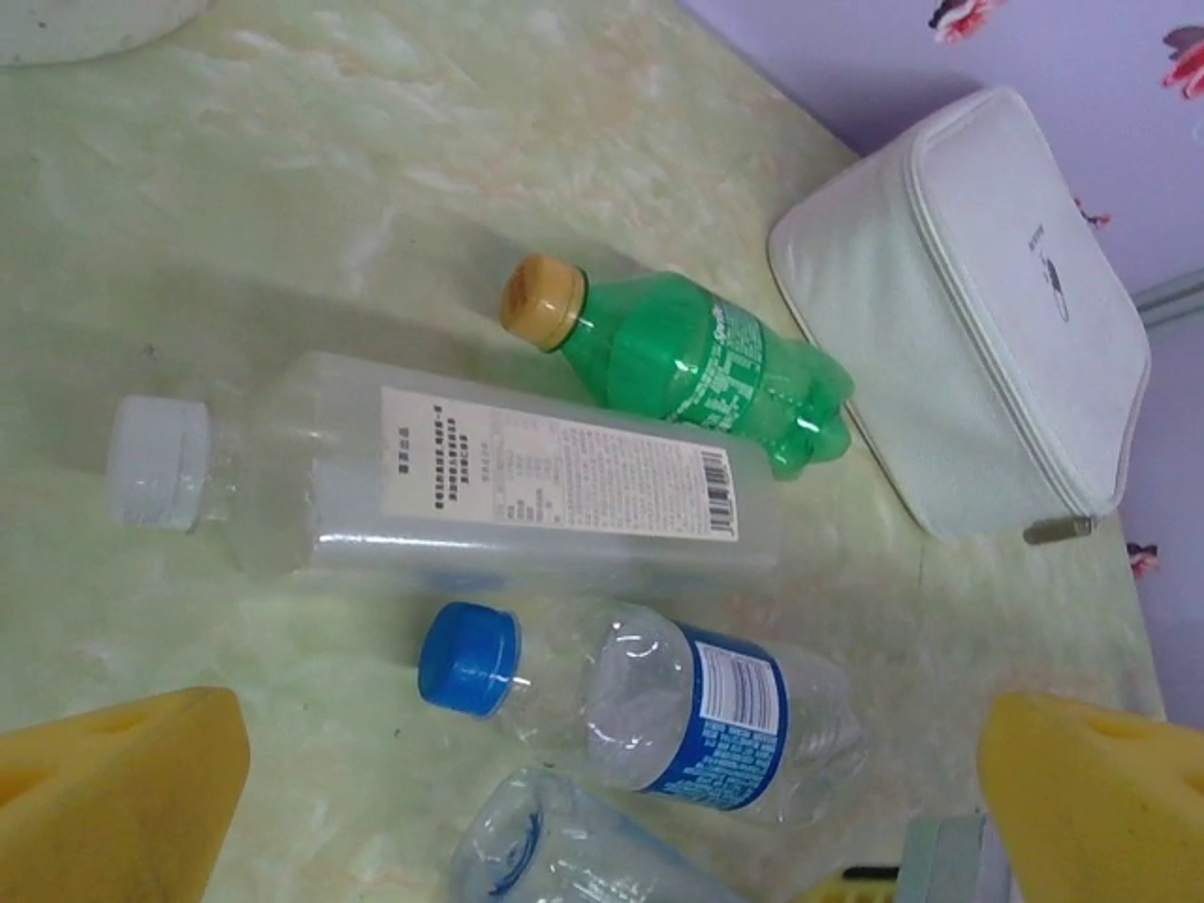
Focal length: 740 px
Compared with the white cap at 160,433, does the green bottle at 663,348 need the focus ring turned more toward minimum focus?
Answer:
no
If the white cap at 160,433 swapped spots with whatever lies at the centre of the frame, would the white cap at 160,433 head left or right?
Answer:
right
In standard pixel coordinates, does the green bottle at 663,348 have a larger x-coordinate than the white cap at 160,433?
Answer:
yes
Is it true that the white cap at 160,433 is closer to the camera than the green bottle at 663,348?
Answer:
yes
